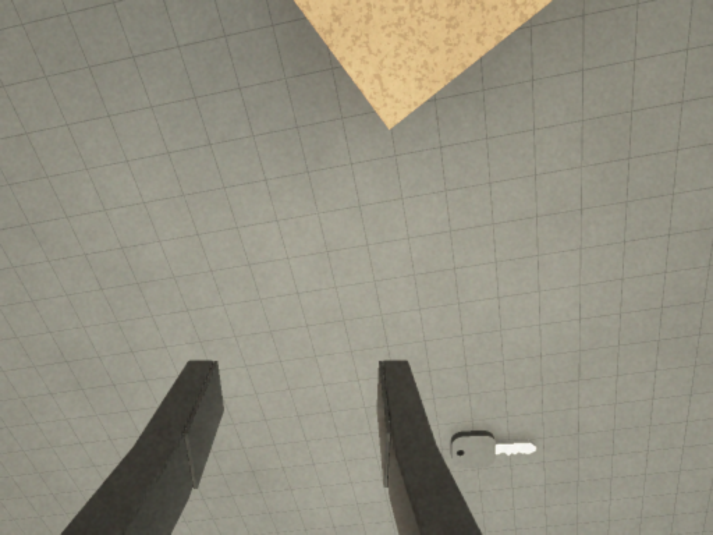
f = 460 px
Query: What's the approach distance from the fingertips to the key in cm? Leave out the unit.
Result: 7.7
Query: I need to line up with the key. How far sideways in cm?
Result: right by 7.6
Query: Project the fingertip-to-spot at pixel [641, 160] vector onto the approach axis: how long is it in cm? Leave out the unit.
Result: 7.6
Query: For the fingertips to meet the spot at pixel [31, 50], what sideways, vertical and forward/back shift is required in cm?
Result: left by 9.4, up by 7.0 and forward by 8.8
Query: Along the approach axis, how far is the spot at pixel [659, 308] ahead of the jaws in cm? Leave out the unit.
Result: 7.6
